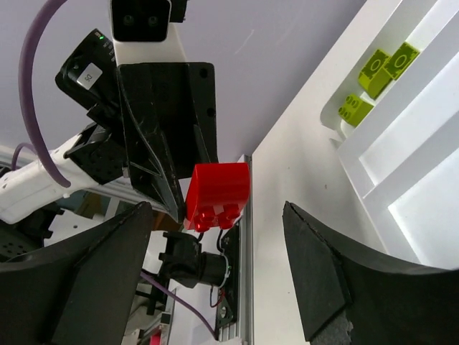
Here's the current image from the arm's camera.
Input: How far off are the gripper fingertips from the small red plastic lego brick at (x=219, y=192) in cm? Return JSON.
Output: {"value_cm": 0.9}
